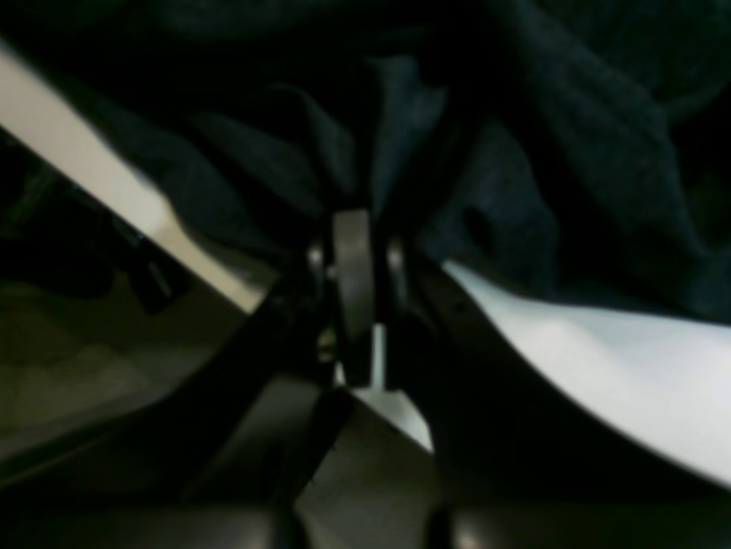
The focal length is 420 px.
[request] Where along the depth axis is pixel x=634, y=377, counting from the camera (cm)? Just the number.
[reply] 14.5
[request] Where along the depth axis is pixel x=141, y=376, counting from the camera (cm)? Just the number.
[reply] 104.3
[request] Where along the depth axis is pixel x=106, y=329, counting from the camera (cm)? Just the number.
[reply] 106.8
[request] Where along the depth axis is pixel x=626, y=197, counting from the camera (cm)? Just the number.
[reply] 13.0
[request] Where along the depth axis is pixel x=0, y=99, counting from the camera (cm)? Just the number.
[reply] 18.1
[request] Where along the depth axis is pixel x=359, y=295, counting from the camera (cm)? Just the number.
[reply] 10.0
